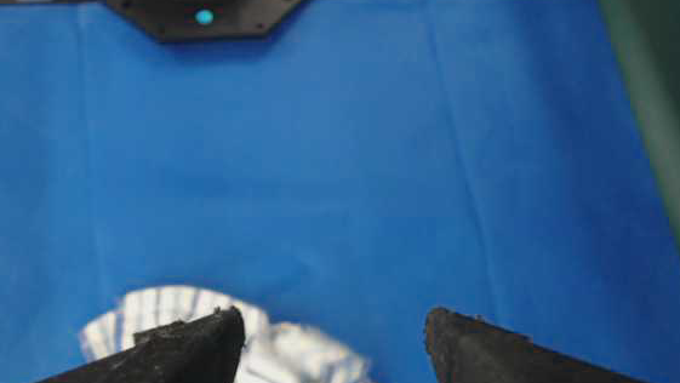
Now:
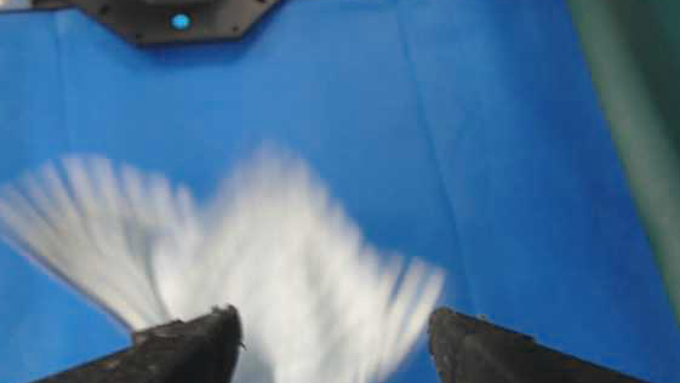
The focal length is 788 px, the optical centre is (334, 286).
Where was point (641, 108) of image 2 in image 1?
[674, 117]
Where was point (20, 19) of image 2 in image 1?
[40, 11]
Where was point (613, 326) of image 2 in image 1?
[640, 341]
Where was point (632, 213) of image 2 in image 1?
[661, 225]
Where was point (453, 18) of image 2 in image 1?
[482, 20]
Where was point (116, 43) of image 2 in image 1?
[138, 37]
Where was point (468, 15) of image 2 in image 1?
[497, 17]
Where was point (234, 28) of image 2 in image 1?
[259, 25]
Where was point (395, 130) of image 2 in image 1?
[420, 133]
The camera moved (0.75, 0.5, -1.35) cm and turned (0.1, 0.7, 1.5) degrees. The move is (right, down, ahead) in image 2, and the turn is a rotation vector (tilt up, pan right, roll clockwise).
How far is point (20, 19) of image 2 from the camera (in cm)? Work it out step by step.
Same point in image 1: (40, 11)
Lens distortion: small
With the camera's turn undone = (40, 11) rotated by (-0.1, -0.7, -1.5) degrees = (22, 19)
Disparity in x = 22 − 20 = 2 px, too small to triangulate
Depth ≈ 61.9 cm
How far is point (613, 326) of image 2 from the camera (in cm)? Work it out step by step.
Same point in image 1: (640, 341)
Lens distortion: small
With the camera's turn undone = (640, 341) rotated by (-0.1, -0.7, -1.5) degrees = (630, 334)
Disparity in x = 630 − 613 = 17 px
Pixels from centre = 630 − 334 = 296 px
Depth = (focal length × move right − pixels from centre × move ahead) ÷ disparity = (788 × 0.75 − 296 × (-1.35)) ÷ 17 = (591 − (-399.6)) ÷ 17 = 990.6 ÷ 17 = 58.3 cm
